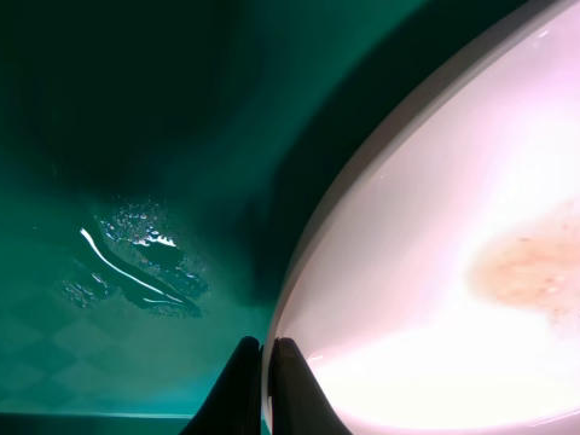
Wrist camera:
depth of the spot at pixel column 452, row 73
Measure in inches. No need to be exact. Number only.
3
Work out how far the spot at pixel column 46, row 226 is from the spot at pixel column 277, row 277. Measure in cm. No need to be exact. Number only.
5
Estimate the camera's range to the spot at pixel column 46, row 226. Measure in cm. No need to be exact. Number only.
8
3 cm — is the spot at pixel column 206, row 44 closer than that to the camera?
no
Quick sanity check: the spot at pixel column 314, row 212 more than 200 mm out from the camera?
no
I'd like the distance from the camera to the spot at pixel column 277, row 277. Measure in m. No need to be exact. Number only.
0.10
